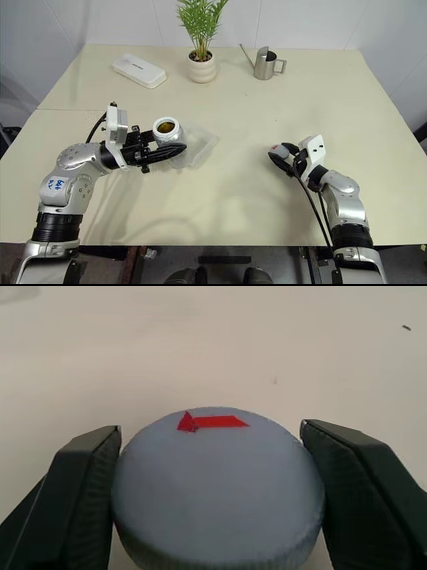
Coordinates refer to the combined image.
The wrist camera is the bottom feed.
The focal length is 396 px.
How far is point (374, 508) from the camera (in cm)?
6.5
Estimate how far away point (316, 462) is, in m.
0.09
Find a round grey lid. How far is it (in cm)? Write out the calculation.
Position in the image: (217, 499)
Opposite edges: (112, 501), (324, 501)
Apparent span = 324 - 112 = 212 px
True span: about 4.4 cm
Depth = focal length * true span / apparent span = 396 * 4.4 / 212 = 8.2 cm
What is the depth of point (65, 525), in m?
0.06
